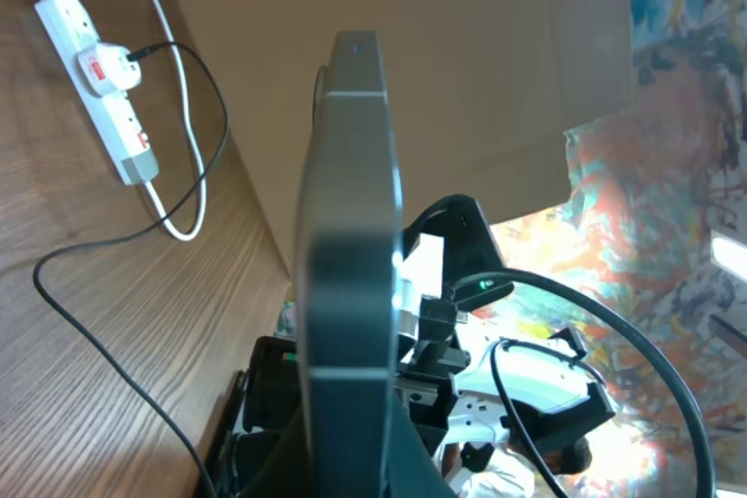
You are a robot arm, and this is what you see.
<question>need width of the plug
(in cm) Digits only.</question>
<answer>4.7</answer>
